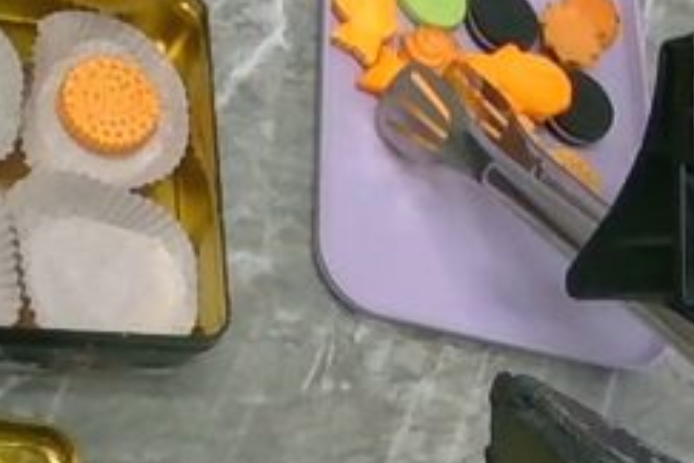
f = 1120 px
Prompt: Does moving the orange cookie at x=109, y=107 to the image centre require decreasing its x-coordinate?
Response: no

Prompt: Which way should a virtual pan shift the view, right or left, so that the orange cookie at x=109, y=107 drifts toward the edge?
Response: right

